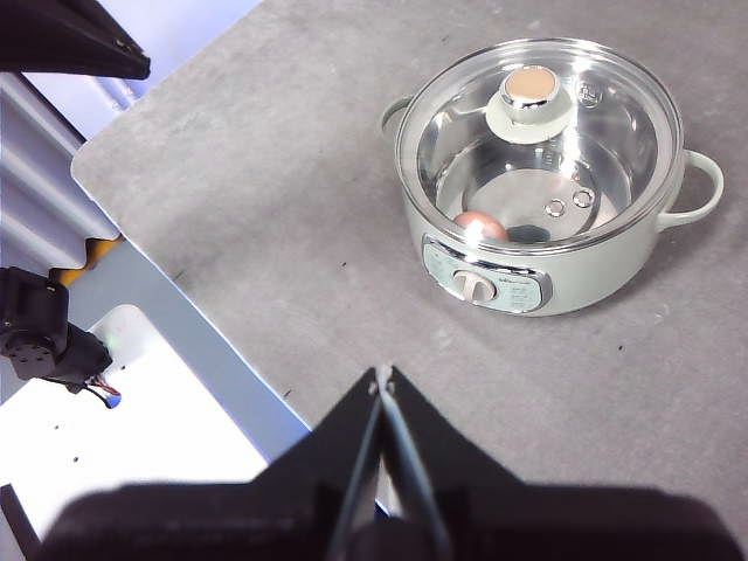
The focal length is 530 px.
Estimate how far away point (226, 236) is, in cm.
65.9
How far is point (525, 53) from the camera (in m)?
0.497
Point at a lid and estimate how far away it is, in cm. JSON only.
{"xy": [535, 181], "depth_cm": 57.2}
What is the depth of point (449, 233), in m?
0.437
